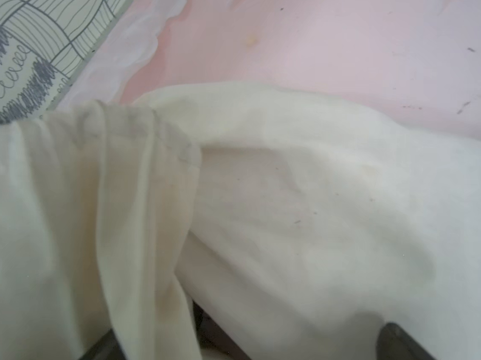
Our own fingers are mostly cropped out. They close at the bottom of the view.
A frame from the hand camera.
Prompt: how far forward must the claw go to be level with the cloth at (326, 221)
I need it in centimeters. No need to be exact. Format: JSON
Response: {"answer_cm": 3}

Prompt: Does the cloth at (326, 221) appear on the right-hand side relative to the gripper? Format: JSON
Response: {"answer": true}

